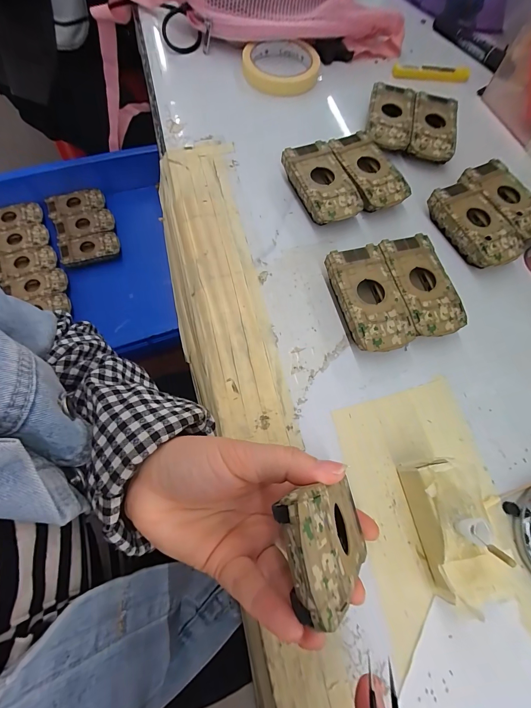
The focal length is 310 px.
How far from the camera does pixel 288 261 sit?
0.301 meters

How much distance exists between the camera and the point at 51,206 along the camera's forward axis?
562 millimetres

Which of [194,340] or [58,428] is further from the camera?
[194,340]

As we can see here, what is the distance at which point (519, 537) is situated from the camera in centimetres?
22.4

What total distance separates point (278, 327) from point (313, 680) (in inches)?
9.47

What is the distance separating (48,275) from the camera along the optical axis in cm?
52.2

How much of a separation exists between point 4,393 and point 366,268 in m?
0.267

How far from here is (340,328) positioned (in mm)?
275

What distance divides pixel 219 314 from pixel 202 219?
108 millimetres

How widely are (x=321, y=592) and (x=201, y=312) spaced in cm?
21.2

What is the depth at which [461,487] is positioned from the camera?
0.202m

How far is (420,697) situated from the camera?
18.9 cm

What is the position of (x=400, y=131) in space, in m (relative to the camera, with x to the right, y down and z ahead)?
(0.150, -0.247, 0.342)

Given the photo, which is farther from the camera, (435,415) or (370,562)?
(435,415)

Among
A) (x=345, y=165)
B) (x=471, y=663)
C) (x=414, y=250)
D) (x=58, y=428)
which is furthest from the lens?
(x=345, y=165)

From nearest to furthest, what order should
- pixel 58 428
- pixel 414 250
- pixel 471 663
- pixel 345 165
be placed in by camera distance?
pixel 58 428 → pixel 471 663 → pixel 414 250 → pixel 345 165

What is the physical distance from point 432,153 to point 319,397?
0.305m

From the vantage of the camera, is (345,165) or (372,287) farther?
(345,165)

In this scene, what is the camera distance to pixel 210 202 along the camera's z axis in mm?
310

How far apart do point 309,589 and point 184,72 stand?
58.7cm

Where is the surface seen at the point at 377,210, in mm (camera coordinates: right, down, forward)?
(113, -144, 309)

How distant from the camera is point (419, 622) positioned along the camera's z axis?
20.3 centimetres

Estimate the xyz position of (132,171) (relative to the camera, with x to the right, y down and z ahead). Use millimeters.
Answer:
(-251, -345, 583)
